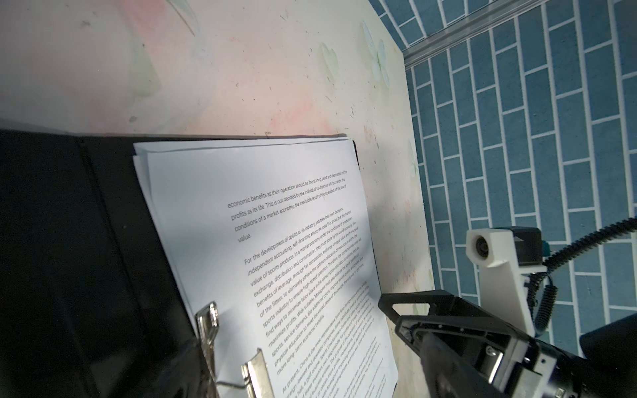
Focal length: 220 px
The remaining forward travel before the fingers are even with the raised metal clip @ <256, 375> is 1.7 cm.
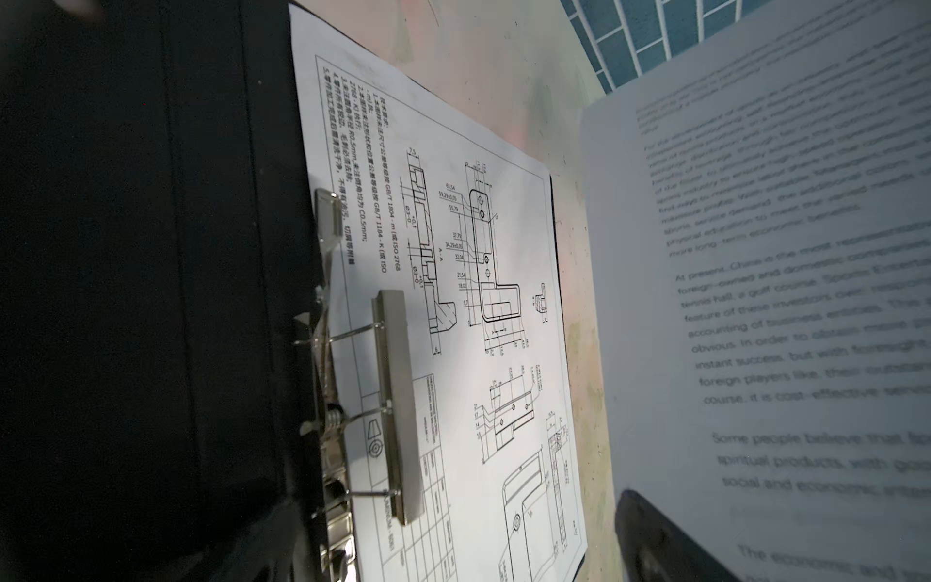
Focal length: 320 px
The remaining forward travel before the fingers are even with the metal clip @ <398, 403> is 3.3 cm.
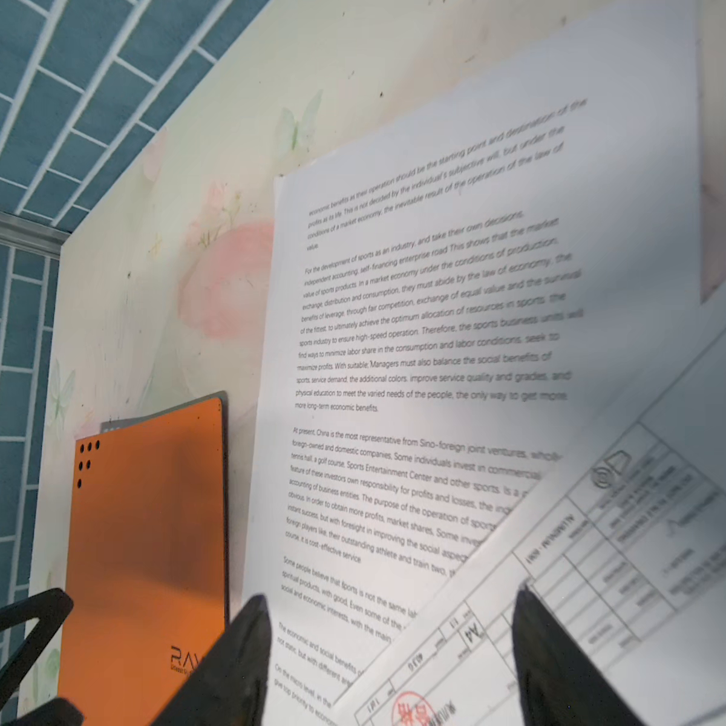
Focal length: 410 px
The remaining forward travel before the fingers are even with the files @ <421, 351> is 9.9 cm.
